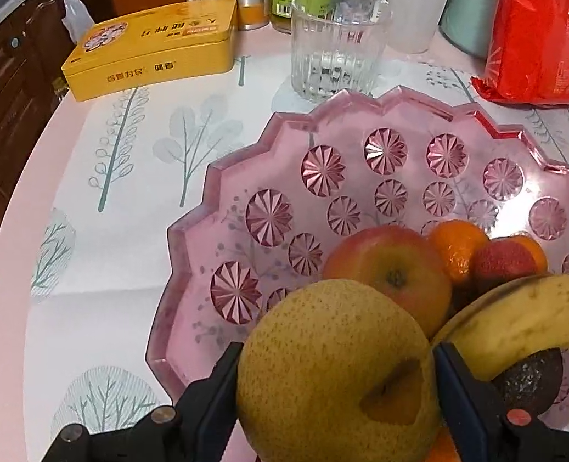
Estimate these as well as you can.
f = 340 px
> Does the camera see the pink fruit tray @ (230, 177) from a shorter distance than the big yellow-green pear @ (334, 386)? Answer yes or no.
no
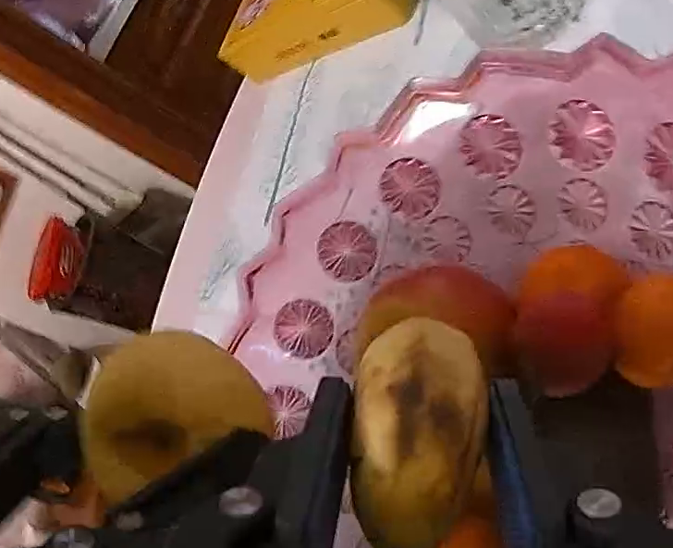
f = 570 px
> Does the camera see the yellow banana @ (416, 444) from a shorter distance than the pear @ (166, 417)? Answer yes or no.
yes
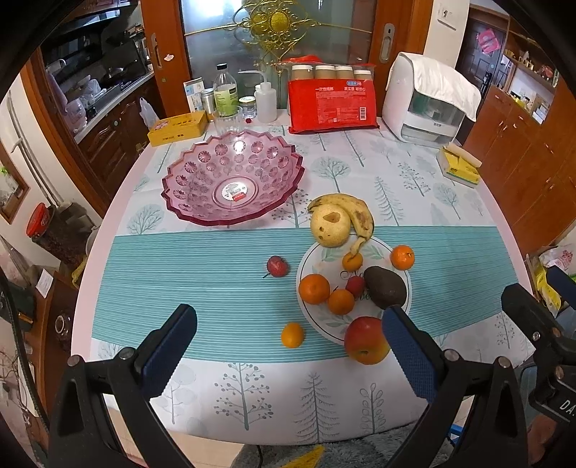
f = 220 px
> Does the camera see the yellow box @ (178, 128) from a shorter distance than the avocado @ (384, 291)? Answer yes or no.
no
